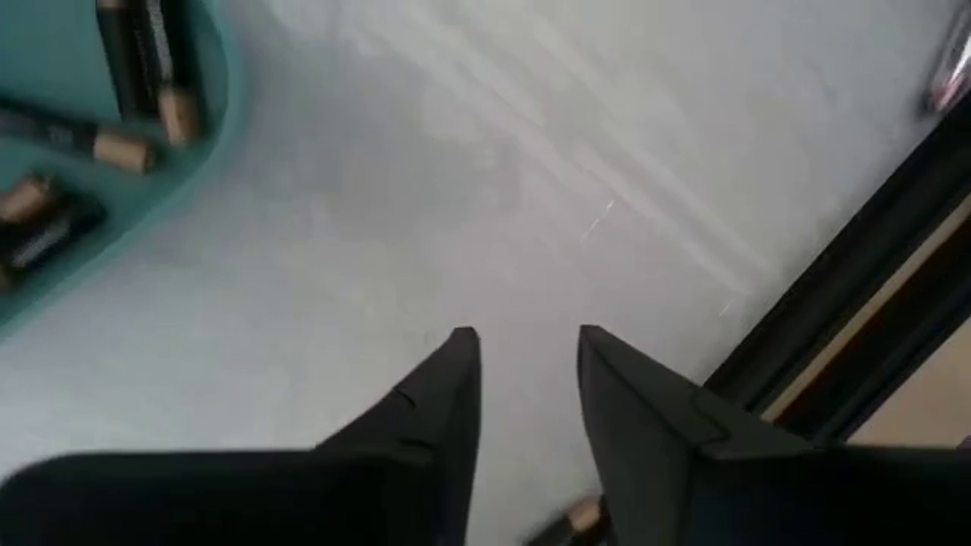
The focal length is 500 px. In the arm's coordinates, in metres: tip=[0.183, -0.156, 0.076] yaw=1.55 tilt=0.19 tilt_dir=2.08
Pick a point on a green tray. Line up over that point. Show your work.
Green tray: at (55, 76)
Going straight down, the gripper lands at: (473, 264)
Gap right in the image ≈ -0.126 m
Gap up in the image ≈ 0.064 m
Image right, in the arm's axes = (cos(yaw), sin(yaw)) = (cos(1.55), sin(1.55)) = (0.021, 1.000)
Image up, in the arm's axes = (-sin(yaw), cos(yaw)) = (-1.000, 0.021)
Move = gap right · image right + gap up · image up = -0.126 · (0.021, 1.000) + 0.064 · (-1.000, 0.021) = (-0.067, -0.125) m
Goal = tip + move = (0.183, -0.156) + (-0.067, -0.125) = (0.116, -0.281) m
Distance to move = √((-0.067)² + (-0.125)²) = 0.142 m
Lined up before the move (within 0.02 m)? 0.142 ≥ 0.02, so no
